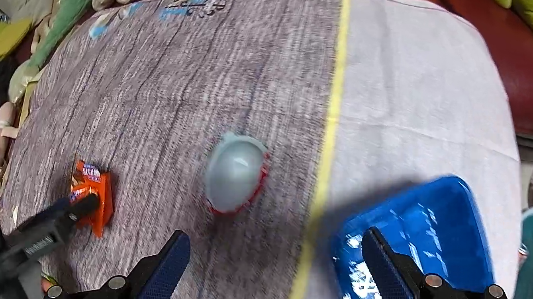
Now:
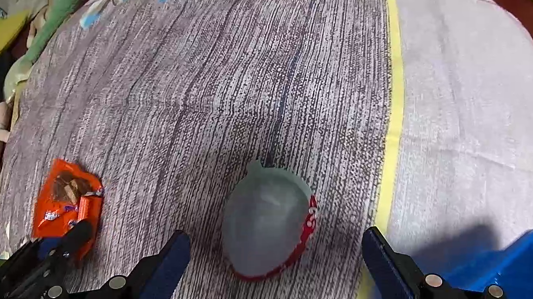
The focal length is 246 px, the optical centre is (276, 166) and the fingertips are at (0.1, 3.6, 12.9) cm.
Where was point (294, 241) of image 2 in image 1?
[255, 182]
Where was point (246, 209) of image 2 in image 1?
[222, 163]
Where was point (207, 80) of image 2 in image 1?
[199, 82]
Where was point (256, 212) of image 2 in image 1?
[228, 164]
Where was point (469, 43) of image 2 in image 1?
[410, 46]
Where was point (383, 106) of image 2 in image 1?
[325, 96]
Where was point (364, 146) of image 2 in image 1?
[310, 124]
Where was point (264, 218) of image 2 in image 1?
[234, 168]
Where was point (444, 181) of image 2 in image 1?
[374, 147]
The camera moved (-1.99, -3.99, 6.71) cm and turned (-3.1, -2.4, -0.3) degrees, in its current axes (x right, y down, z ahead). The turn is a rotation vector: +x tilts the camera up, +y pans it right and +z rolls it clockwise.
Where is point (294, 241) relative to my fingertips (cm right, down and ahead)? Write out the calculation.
Match in image 1: (255, 182)
Lens distortion: small
Without the rotation = (255, 182) rotated by (3.1, 2.4, 0.3) degrees = (265, 169)
Disparity in y = 169 - 241 = -72 px
Pixels from centre = 169 - 166 = 3 px
Depth = (focal length * move down - pixels from centre * move ahead) / disparity = (246 * (-3.99) - 3 * 6.71) / (-72) = (-981.54 - 20.13) / (-72) = -1001.67 / (-72) = 13.9 cm
Right of the camera ~ 1.1 cm
Down from the camera ~ 4.4 cm
From the fingertips = (right, down, depth) - fingertips = (1.1, 4.4, 13.9) - (0.1, 3.6, 12.9) = (1.0, 0.8, 1.0) cm
Between the fingers? maybe
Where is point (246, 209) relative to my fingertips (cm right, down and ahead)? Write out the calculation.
Match in image 1: (222, 163)
Lens distortion: small
Without the rotation = (222, 163) rotated by (3.1, 2.4, 0.3) degrees = (233, 149)
Disparity in y = 149 - 209 = -60 px
Pixels from centre = 149 - 166 = -17 px
Depth = (focal length * move down - pixels from centre * move ahead) / disparity = (246 * (-3.99) - (-17) * 6.71) / (-60) = (-981.54 - (-114.07)) / (-60) = -867.47 / (-60) = 14.5 cm
Right of the camera = (x - centre x) * depth / focal length = (246 - 276) * 14.5 / 246 = -1.8 cm
Down from the camera = (y - centre y) * depth / focal length = (209 - 166) * 14.5 / 246 = 2.5 cm
From the fingertips = (right, down, depth) - fingertips = (-1.8, 2.5, 14.5) - (0.1, 3.6, 12.9) = (-1.9, -1.1, 1.6) cm
Between the fingers? no
